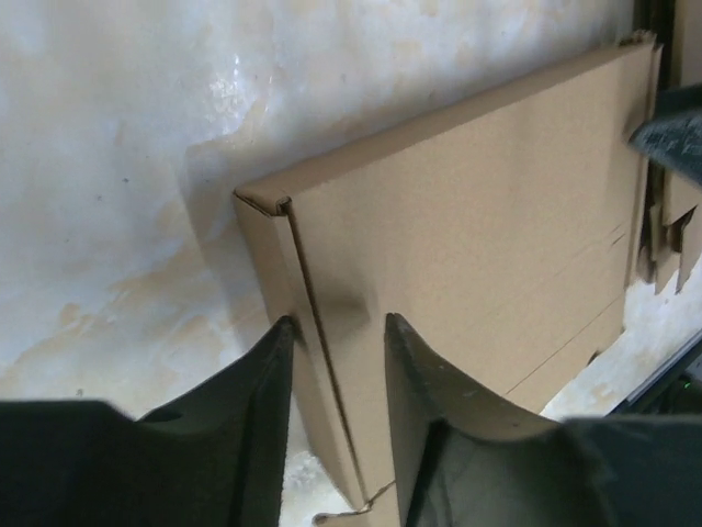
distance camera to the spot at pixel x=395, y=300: 0.163 meters.
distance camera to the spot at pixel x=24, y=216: 0.117 meters.
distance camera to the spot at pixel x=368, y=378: 0.165 meters.
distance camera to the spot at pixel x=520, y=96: 0.178 meters.
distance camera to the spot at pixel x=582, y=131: 0.201 meters.
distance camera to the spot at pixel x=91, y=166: 0.123 meters.
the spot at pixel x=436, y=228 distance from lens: 0.164 meters.
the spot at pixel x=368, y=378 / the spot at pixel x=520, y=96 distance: 0.119 meters.
